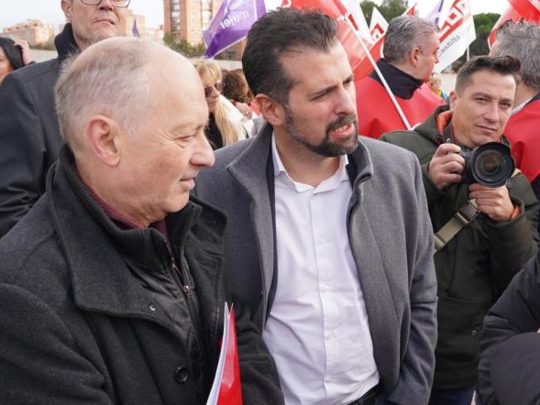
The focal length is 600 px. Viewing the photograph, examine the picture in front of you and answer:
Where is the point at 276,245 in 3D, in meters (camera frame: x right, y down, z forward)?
(0.02, 0.14, 2.03)

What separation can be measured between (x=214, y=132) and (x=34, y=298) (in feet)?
11.6

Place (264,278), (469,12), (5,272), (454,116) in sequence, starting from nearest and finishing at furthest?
(5,272), (264,278), (454,116), (469,12)

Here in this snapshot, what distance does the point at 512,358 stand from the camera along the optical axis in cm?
143

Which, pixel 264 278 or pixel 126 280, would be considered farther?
pixel 264 278

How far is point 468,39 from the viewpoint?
8.30 metres

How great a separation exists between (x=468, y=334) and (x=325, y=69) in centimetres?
142

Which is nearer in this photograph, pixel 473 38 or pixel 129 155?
pixel 129 155

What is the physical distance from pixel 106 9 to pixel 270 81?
1.14 meters

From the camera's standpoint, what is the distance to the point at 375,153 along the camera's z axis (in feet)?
7.28

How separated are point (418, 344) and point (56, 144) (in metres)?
1.67

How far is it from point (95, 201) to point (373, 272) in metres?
0.98

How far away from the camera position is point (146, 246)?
1.44 m

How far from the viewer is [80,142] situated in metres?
1.48

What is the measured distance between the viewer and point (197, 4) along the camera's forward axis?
252ft

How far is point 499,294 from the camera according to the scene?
2720 millimetres

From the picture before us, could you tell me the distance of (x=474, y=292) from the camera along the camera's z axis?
2671 mm

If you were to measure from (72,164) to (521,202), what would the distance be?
6.16 feet

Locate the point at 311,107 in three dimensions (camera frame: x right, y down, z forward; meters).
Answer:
(0.15, -0.34, 2.13)

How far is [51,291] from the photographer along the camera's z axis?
132 cm

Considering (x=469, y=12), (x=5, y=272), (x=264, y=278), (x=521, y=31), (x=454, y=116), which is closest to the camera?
(x=5, y=272)

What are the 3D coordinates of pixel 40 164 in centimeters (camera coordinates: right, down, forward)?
(-94, -16, 252)

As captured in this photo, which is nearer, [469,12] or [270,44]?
[270,44]
